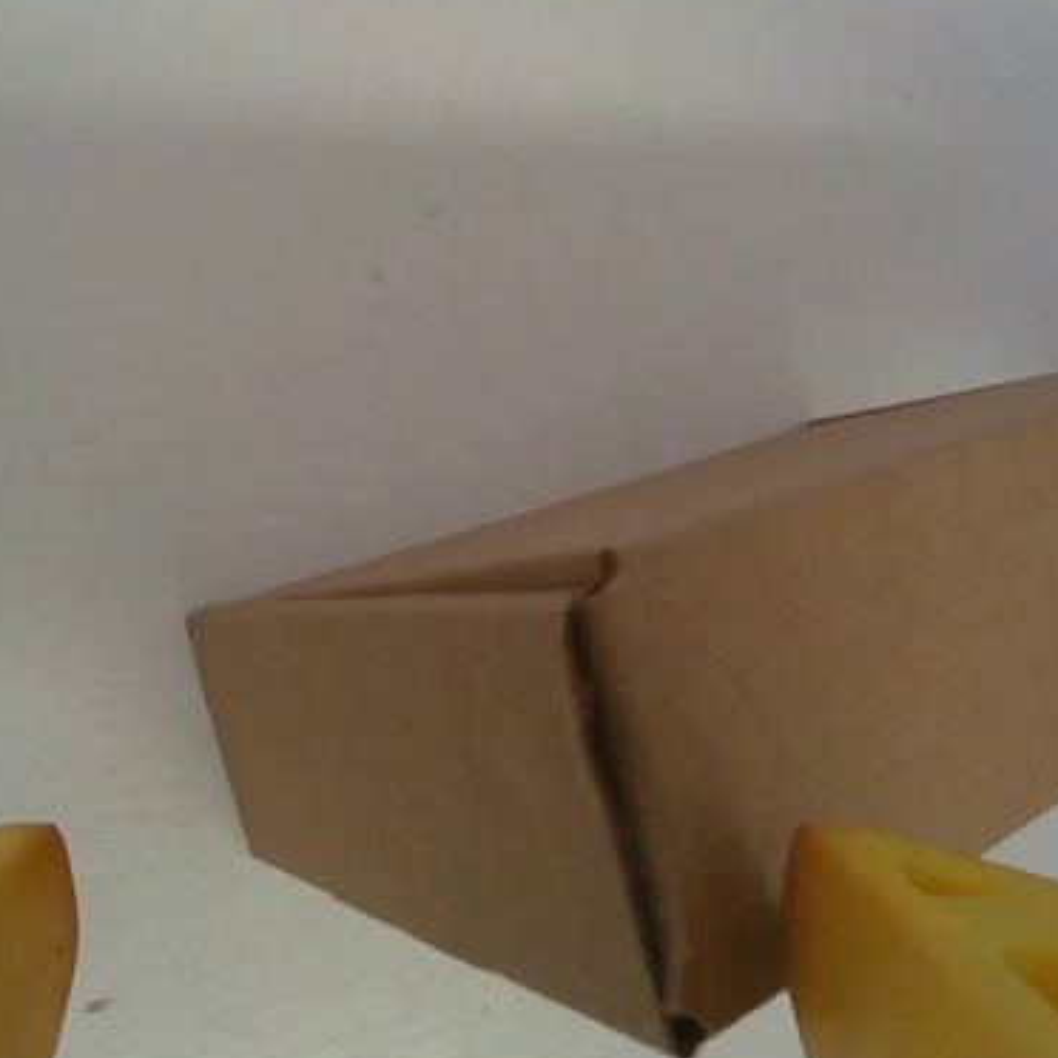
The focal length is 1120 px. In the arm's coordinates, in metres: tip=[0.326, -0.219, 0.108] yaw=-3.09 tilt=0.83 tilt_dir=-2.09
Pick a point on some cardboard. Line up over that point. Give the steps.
Cardboard: pixel (544, 735)
Where the gripper would land: (150, 798)
Gap right in the image ~ 0.008 m
Gap up in the image ~ 0.012 m
Image right, in the arm's axes = (cos(yaw), sin(yaw)) = (cos(-3.09), sin(-3.09)) = (-0.999, -0.052)
Image up, in the arm's axes = (-sin(yaw), cos(yaw)) = (0.052, -0.999)
Move = gap right * image right + gap up * image up = 0.008 * (-0.999, -0.052) + 0.012 * (0.052, -0.999) = (-0.007, -0.012) m
Goal = tip + move = (0.326, -0.219) + (-0.007, -0.012) = (0.319, -0.231) m
Length of the move = sqrt((-0.007)**2 + (-0.012)**2) = 0.014 m
Lined up already (within 0.02 m)? 0.014 < 0.02, so yes
